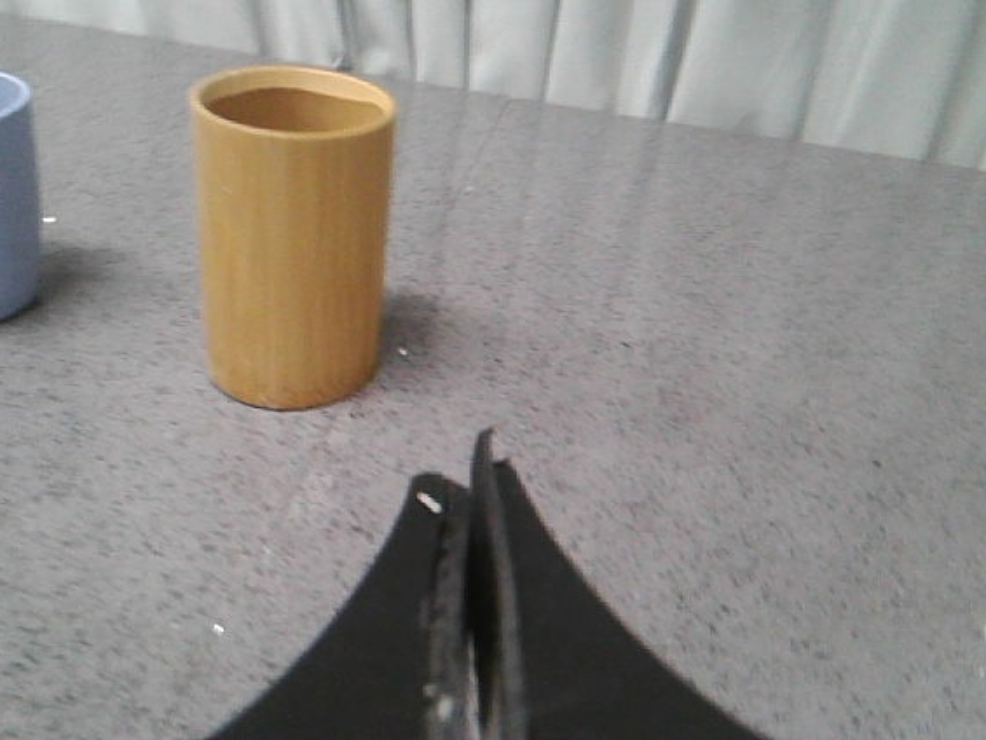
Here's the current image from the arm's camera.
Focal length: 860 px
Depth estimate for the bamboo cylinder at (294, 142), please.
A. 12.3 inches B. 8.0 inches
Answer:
A
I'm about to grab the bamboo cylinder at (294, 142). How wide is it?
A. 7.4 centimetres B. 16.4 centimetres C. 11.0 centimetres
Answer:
A
